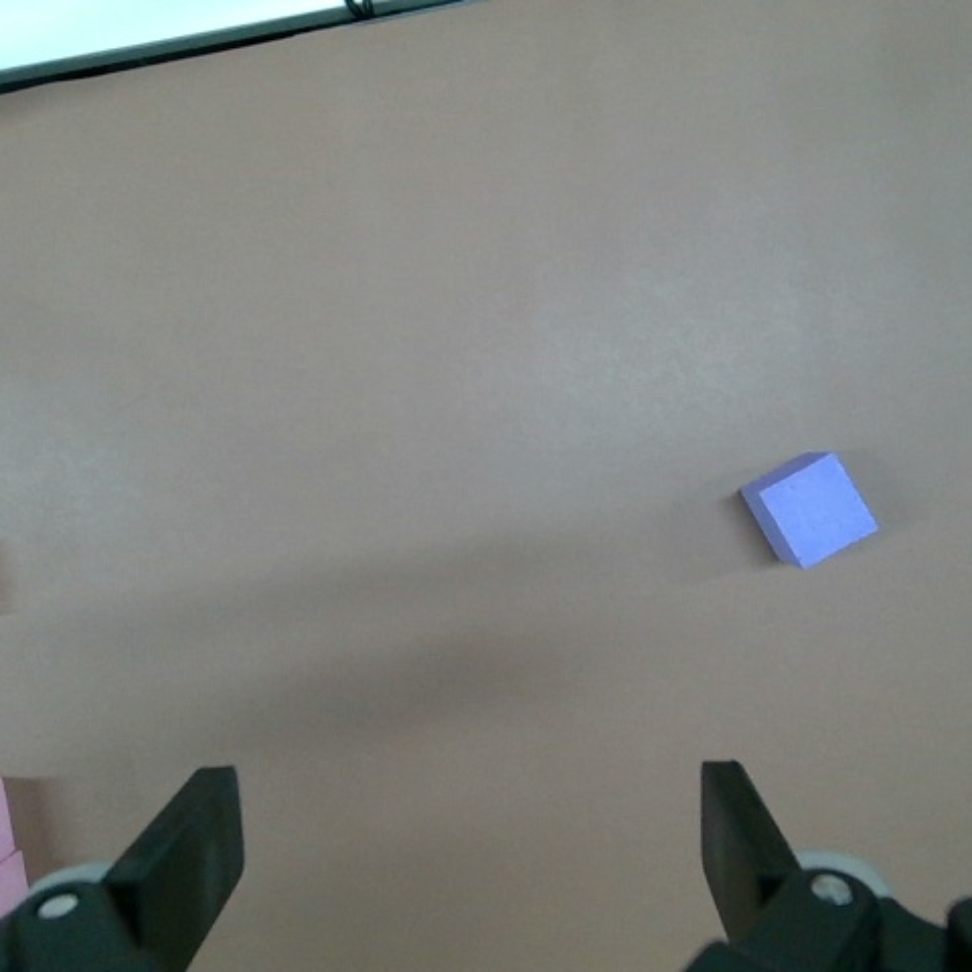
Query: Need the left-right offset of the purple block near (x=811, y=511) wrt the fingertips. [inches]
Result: My estimate is 8.2 inches right.
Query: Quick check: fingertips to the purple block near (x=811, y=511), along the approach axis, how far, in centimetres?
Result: Still 36.8 centimetres.
